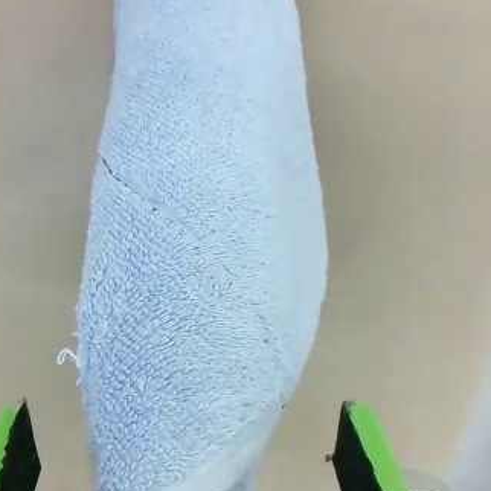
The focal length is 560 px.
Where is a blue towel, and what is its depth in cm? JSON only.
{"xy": [206, 266], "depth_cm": 12.8}
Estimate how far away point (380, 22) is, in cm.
22.4
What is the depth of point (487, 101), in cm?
23.0
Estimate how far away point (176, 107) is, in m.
0.150
